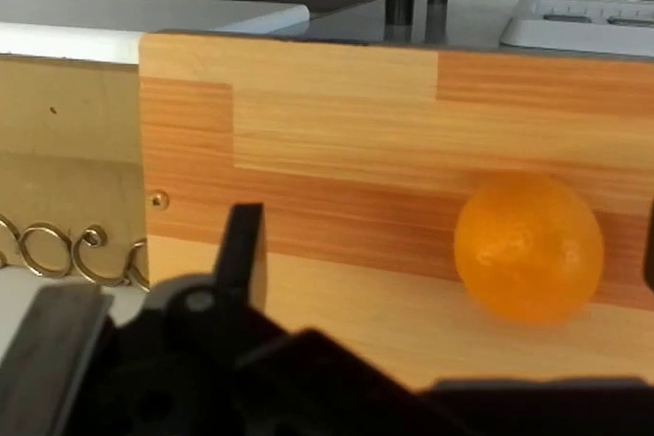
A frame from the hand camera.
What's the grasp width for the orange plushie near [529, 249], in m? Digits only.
0.046
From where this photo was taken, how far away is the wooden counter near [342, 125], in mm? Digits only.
234
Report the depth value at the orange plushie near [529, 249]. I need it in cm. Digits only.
20.8
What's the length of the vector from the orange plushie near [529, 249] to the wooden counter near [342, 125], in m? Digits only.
0.071
